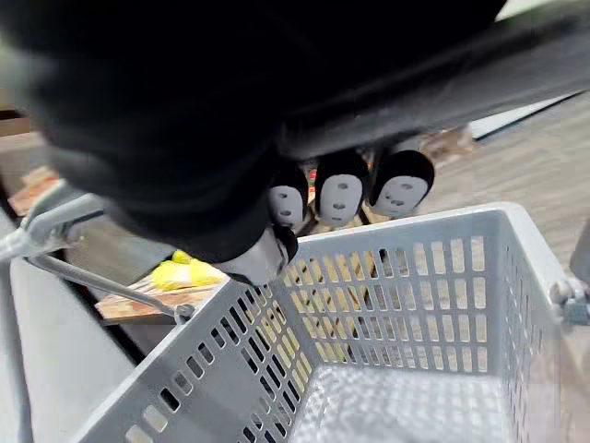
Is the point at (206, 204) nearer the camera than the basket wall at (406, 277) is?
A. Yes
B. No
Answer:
A. Yes
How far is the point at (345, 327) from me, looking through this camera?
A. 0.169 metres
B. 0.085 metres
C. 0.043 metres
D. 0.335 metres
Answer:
D. 0.335 metres
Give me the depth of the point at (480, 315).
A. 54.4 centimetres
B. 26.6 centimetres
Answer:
B. 26.6 centimetres
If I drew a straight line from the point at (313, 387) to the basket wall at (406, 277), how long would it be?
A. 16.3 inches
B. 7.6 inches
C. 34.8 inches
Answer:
B. 7.6 inches
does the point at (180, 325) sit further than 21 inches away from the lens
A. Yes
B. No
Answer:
B. No
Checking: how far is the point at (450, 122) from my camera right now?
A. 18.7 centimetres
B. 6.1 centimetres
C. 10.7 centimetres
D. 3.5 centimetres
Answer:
B. 6.1 centimetres
